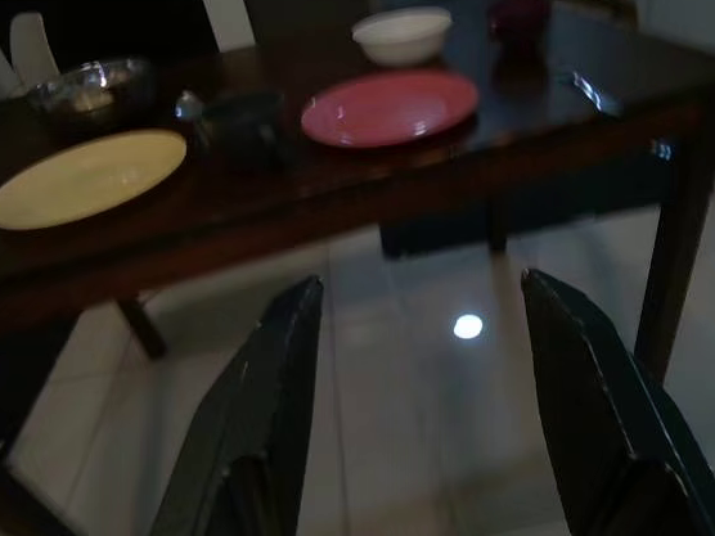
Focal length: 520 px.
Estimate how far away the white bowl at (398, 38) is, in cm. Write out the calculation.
Real size: about 12.7 cm
Endpoints: (362, 46), (449, 28)
Size in the image = sqrt((449 - 362)^2 + (46 - 28)^2) = 89 px
Distance from the camera = focal length * real size / size in the image = 520 * 12.7 / 89 = 74.2 cm
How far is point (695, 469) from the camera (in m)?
0.063
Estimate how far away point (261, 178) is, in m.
0.529
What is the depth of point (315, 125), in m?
0.595
